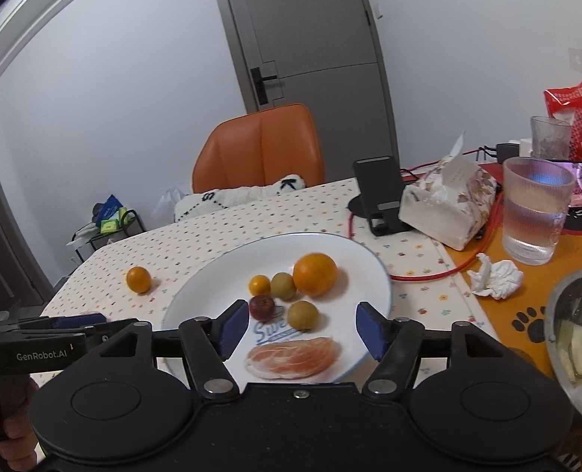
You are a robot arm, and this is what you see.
**Camera distance of point 363,181, in cm? Roughly is fine. Format: JSON**
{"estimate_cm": 37}

**Please determine how far apart point 444,411 and point 314,171 are. Measure in cm. Roughly is fine. Format: JSON**
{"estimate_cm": 68}

**Is it the case that point 314,171 lies farther from the camera than point 453,226? Format: JSON**
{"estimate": true}

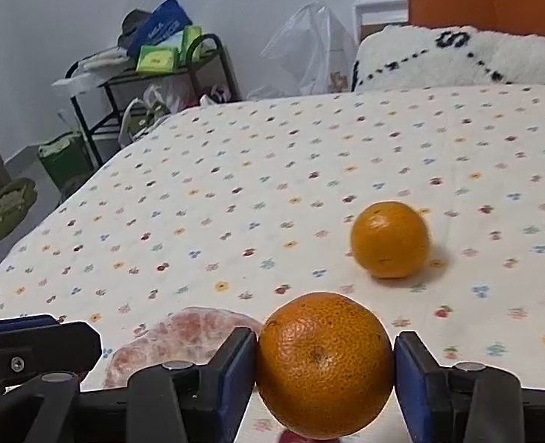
**Camera distance of point 510,433, in cm? Roughly is fine. Format: JSON**
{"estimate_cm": 7}

**Please determine how far apart point 226,18 and point 179,415 are. Measure in cm. Roughly is fine. Format: JSON**
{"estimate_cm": 193}

**Is it the case that point 265,75 lies farther from the camera than point 238,193? Format: JSON**
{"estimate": true}

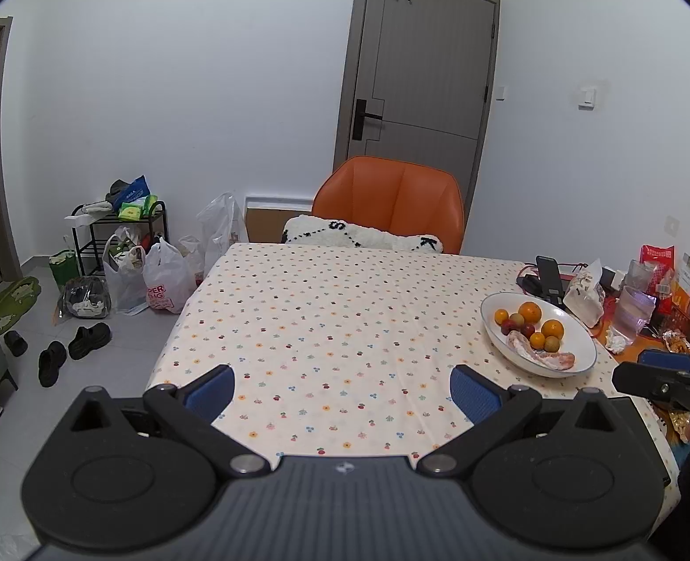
**Camera distance of point 138,103, in cm? Roughly is fine. Format: JSON**
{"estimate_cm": 143}

**Please determine how far apart point 416,343 and point 184,77 are. Measure in cm. Roughly is fine. Format: JSON**
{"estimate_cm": 186}

**Is it the case that point 72,300 lies farther from the camera than point 291,355? Format: JSON**
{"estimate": true}

